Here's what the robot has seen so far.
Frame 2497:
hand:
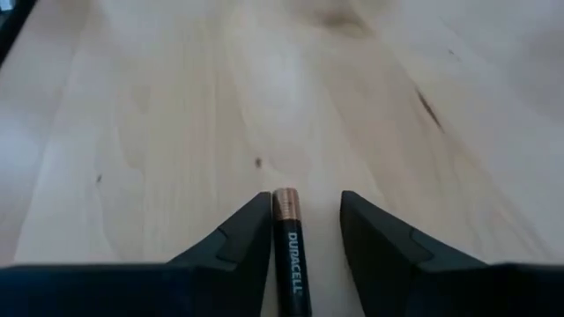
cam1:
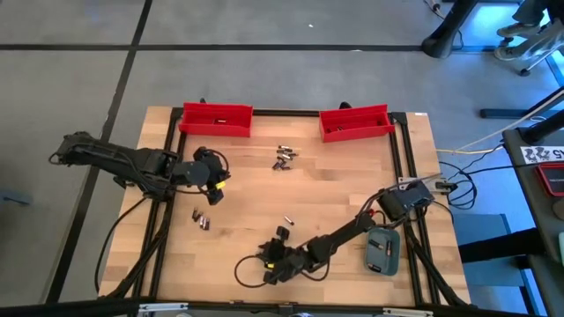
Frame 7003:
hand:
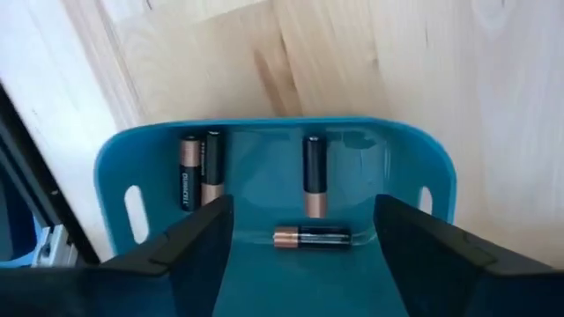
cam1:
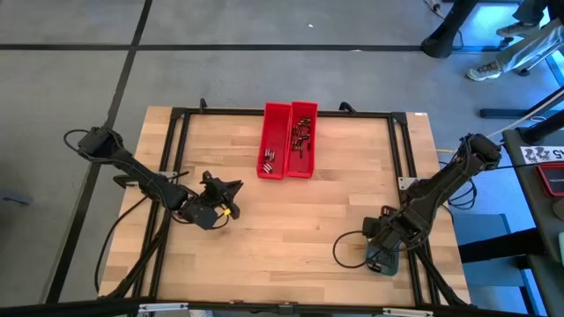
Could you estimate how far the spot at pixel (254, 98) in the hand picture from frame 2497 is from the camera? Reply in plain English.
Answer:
13.3 centimeters.
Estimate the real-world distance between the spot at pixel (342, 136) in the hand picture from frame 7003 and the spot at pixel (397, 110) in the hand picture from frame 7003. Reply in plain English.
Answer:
About 3.6 centimeters.
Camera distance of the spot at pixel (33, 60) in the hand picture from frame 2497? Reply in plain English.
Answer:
16.1 centimeters, roughly.
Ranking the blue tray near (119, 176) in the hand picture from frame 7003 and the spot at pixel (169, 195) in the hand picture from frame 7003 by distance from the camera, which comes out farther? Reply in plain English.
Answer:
It would be the spot at pixel (169, 195) in the hand picture from frame 7003.
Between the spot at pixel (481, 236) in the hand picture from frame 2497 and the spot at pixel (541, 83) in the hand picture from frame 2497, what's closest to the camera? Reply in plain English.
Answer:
The spot at pixel (481, 236) in the hand picture from frame 2497.
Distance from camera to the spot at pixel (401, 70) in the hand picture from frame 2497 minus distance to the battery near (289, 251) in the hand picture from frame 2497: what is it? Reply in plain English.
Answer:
About 5.3 centimeters further away.
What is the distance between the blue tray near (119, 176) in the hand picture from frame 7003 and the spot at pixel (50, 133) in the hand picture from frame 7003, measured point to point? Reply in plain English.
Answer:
Straight line: 10.8 centimeters.
